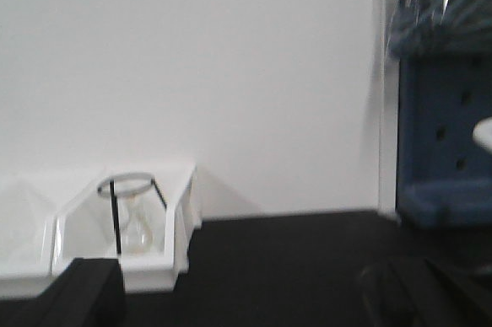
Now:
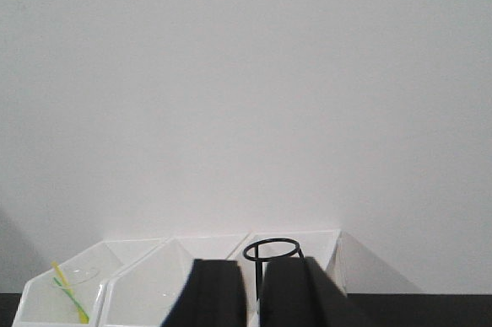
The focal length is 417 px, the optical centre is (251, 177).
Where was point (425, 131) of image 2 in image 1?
[269, 72]
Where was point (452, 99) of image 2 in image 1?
[292, 43]
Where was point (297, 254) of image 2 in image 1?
[154, 187]
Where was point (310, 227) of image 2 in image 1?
[167, 161]
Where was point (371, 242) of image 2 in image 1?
[223, 173]
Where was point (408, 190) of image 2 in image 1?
[255, 125]
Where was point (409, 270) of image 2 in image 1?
[255, 196]
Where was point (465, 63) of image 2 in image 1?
[303, 9]
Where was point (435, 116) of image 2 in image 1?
[278, 58]
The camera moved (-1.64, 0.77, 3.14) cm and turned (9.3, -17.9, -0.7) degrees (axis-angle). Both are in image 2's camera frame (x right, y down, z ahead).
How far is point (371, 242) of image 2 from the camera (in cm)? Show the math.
Same point in image 1: (223, 173)
Lens distortion: small
Without the rotation = (223, 173) rotated by (-9.3, 17.9, 0.7) degrees = (356, 243)
Disparity in x = 356 − 371 = -15 px
Pixels from centre = 356 − 251 = 105 px
Depth = (focal length × move right − pixels from centre × move ahead) / disparity = (417 × (-1.64) − 105 × 3.14) / (-15) = (-683.88 − 329.7) / (-15) = -1013.58 / (-15) = 67.6 cm
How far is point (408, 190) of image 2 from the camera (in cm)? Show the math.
Same point in image 1: (255, 125)
Lens distortion: small
Without the rotation = (255, 125) rotated by (-9.3, 17.9, 0.7) degrees = (390, 193)
Disparity in x = 390 − 408 = -18 px
Pixels from centre = 390 − 251 = 139 px
Depth = (focal length × move right − pixels from centre × move ahead) / disparity = (417 × (-1.64) − 139 × 3.14) / (-18) = (-683.88 − 436.46) / (-18) = -1120.34 / (-18) = 62.2 cm
